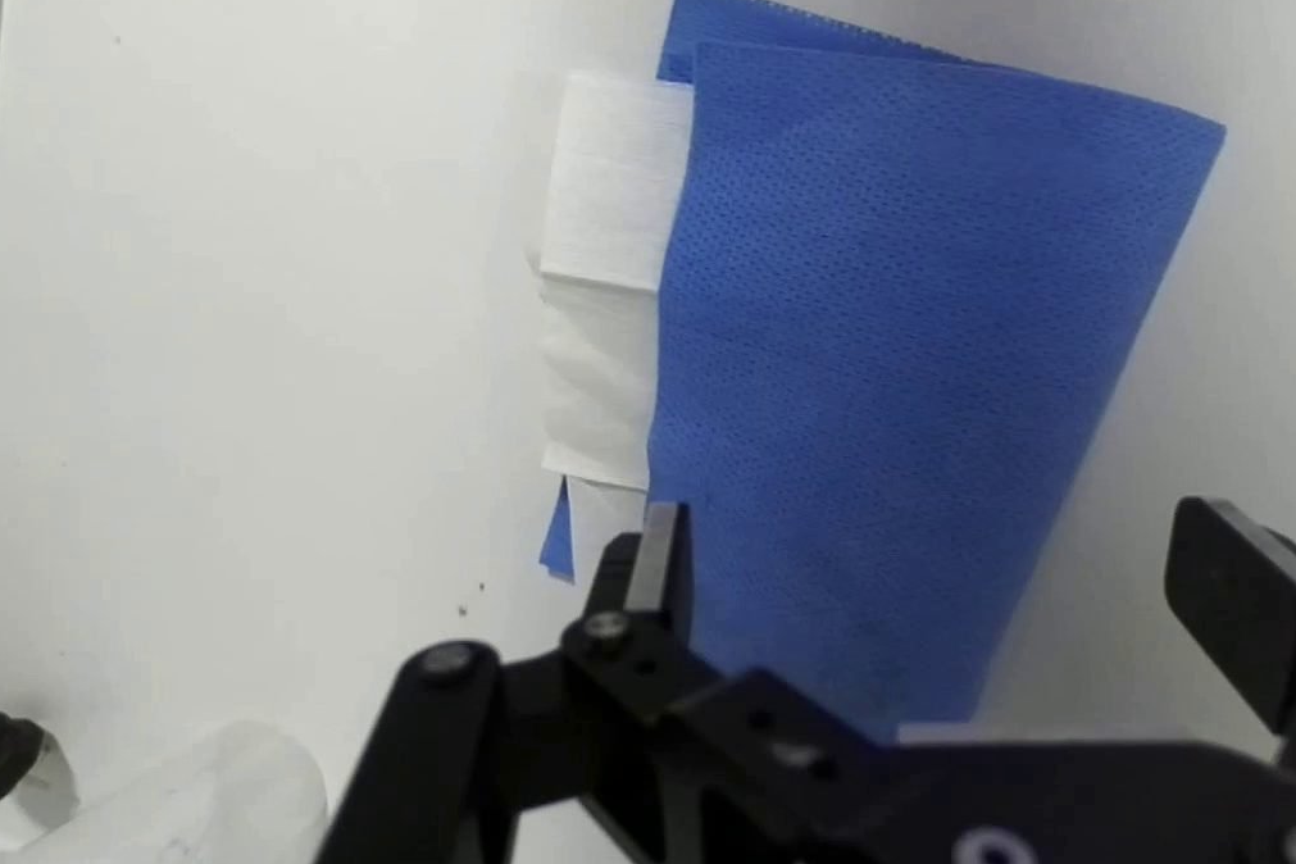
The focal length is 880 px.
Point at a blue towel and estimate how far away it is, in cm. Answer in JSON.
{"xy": [935, 212], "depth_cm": 27.8}
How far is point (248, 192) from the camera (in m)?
0.386
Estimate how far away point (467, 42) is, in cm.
34.1
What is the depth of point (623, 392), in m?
0.343
